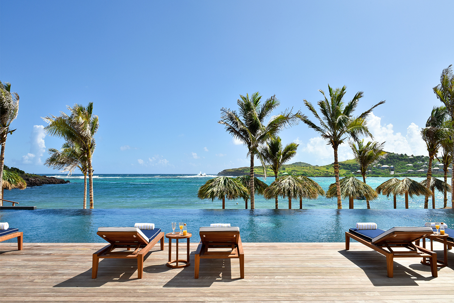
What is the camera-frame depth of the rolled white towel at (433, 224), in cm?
457.4
